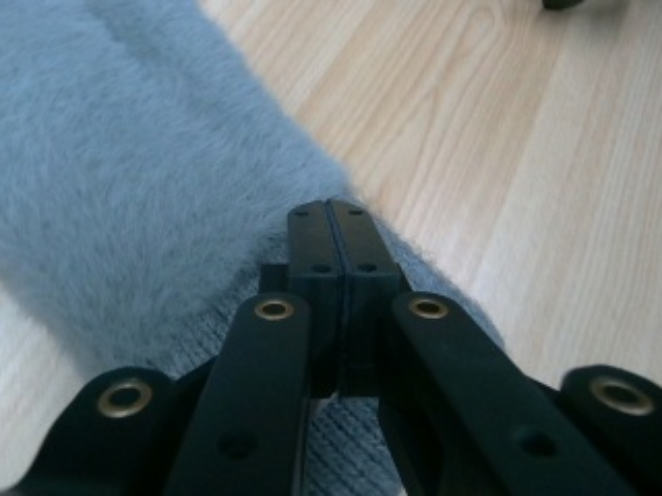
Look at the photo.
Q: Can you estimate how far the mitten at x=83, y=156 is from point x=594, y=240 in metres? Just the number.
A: 0.167
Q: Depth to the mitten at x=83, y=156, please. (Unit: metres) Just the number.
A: 0.120
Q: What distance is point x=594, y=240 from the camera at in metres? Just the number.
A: 0.163
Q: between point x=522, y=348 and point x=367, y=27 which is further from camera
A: point x=367, y=27
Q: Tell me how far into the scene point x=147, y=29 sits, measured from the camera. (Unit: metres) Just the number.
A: 0.142
